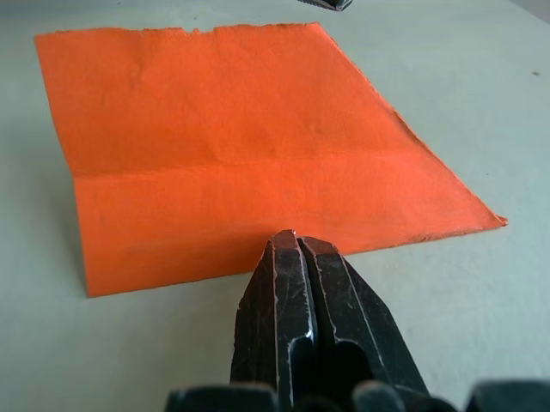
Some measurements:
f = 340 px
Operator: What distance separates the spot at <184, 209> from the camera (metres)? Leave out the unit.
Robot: 0.105
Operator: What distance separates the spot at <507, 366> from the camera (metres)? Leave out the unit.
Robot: 0.097
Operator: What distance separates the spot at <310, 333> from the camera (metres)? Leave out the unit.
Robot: 0.059
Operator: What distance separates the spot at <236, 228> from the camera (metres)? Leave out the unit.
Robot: 0.104
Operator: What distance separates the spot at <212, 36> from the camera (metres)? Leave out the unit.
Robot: 0.139
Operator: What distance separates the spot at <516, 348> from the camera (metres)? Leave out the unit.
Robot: 0.101
